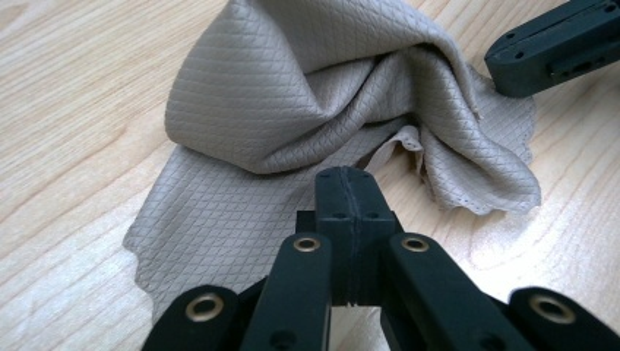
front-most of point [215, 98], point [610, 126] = point [215, 98]
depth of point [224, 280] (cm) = 9
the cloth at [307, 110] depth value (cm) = 10
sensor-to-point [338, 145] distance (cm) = 10
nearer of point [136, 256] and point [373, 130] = point [136, 256]
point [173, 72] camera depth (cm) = 14
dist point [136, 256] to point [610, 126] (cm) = 19
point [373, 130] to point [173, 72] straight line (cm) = 9
